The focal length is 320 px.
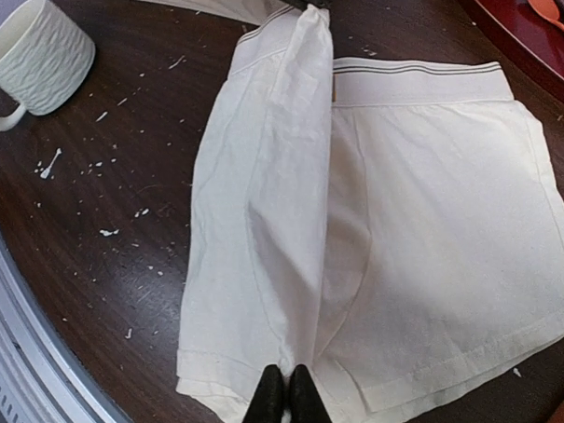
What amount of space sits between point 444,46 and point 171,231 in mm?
247

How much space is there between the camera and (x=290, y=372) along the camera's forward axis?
0.087 meters

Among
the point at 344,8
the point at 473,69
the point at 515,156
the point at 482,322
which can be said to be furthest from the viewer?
the point at 344,8

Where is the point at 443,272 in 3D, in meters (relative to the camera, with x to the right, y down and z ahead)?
(0.094, 0.036, 0.167)

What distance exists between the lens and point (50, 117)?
0.250 metres

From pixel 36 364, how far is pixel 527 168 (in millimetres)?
407

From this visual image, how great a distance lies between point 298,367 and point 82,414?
20.9 cm

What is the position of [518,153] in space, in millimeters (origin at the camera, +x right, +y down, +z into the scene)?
(165, -40, 176)

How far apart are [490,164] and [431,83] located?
0.071m

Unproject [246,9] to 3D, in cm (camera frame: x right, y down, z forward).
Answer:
(-2.8, -16.2, 21.9)

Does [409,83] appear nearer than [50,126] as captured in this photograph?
Yes

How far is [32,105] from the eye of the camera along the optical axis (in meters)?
0.229

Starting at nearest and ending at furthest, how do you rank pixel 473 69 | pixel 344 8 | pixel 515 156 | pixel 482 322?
pixel 482 322 → pixel 515 156 → pixel 473 69 → pixel 344 8

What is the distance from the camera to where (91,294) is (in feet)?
0.644

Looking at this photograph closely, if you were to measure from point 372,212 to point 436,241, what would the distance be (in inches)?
1.70

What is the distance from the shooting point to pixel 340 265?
6.83 inches

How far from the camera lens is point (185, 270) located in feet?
0.626

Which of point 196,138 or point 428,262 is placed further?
point 196,138

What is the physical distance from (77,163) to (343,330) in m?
0.240

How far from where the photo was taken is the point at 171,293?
0.618ft

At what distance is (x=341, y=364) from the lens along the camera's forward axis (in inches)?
6.29

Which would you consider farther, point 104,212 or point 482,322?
point 104,212

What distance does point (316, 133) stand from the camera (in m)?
0.135
